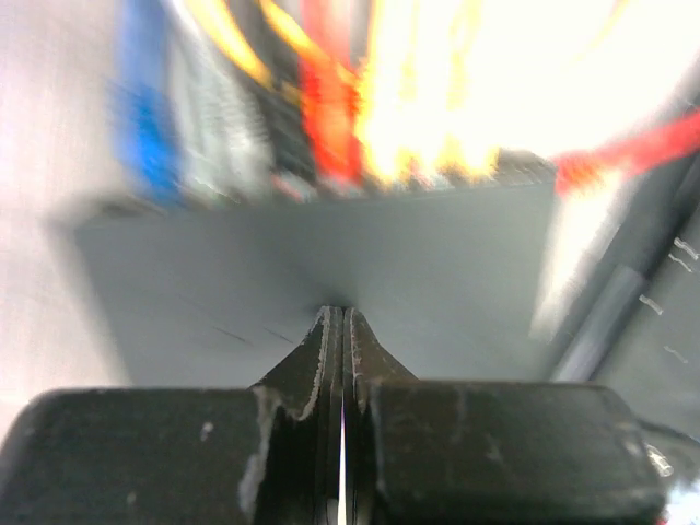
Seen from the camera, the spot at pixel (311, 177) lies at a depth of 147 millimetres.
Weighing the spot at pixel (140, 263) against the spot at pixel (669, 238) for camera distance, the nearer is the spot at pixel (140, 263).
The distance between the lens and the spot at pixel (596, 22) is 148 millimetres.
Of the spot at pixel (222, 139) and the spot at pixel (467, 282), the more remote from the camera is the spot at pixel (467, 282).
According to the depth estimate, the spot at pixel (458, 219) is 159 millimetres from the camera.
